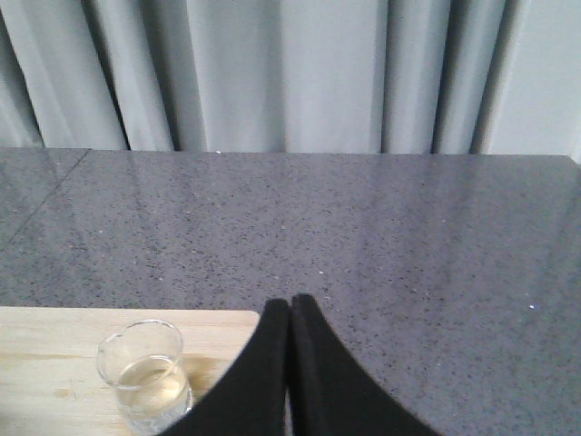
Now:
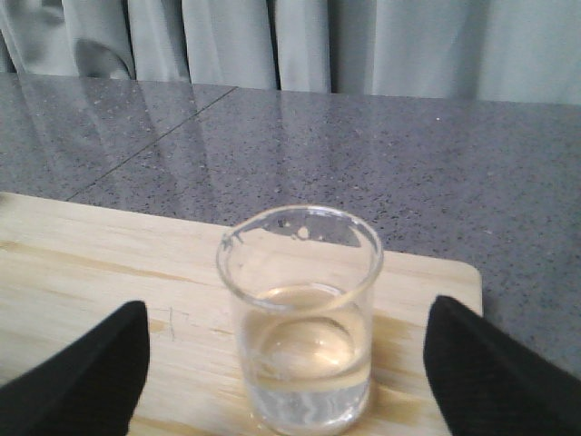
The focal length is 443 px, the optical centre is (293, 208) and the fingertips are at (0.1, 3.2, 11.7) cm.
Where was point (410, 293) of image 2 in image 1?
[219, 339]
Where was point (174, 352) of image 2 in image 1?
[78, 408]
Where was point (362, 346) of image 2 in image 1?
[182, 383]
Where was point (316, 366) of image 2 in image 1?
[161, 400]
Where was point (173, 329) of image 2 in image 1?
[75, 392]
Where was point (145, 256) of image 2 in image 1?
[43, 343]
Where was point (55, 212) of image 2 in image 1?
out of view
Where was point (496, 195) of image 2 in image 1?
[284, 246]
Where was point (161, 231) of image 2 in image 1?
[50, 320]
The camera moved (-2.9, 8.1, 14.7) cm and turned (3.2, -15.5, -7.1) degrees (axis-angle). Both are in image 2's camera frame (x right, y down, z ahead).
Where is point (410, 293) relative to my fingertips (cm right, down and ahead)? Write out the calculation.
Same point in image 1: (219, 339)
Lens distortion: small
With the camera's turn undone = (219, 339) rotated by (-3.2, 15.5, 7.1) degrees = (322, 362)
Disparity in x = 322 − 410 = -88 px
Pixels from centre = 322 − 293 = 29 px
Depth = (focal length × move right − pixels from centre × move ahead) ÷ disparity = (443 × (-2.9) − 29 × 14.7) ÷ (-88) = (-1284.7 − 426.3) ÷ (-88) = -1711 ÷ (-88) = 19.4 cm
Right of the camera = (x − centre x) × depth ÷ focal length = (410 − 293) × 19.4 ÷ 443 = 5.1 cm
Down from the camera = (y − centre y) × depth ÷ focal length = (293 − 208) × 19.4 ÷ 443 = 3.7 cm
Offset = (right, down, depth) − fingertips = (5.1, 3.7, 19.4) − (0.1, 3.2, 11.7) = (5.0, 0.5, 7.7) cm
Would the fingertips close on that exact spot? no
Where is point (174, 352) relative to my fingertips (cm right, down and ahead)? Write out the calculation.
Same point in image 1: (78, 408)
Lens distortion: small
With the camera's turn undone = (78, 408) rotated by (-3.2, 15.5, 7.1) degrees = (186, 399)
Disparity in y = 399 − 352 = 47 px
Pixels from centre = 399 − 208 = 191 px
Depth = (focal length × move down − pixels from centre × move ahead) ÷ disparity = (443 × 8.1 − 191 × 14.7) ÷ 47 = (3588.3 − 2807.7) ÷ 47 = 780.6 ÷ 47 = 16.6 cm
Right of the camera = (x − centre x) × depth ÷ focal length = (174 − 293) × 16.6 ÷ 443 = -4.5 cm
Down from the camera = (y − centre y) × depth ÷ focal length = (352 − 208) × 16.6 ÷ 443 = 5.4 cm
Offset = (right, down, depth) − fingertips = (-4.5, 5.4, 16.6) − (0.1, 3.2, 11.7) = (-4.6, 2.2, 4.9) cm
Would the fingertips close on that exact spot? no
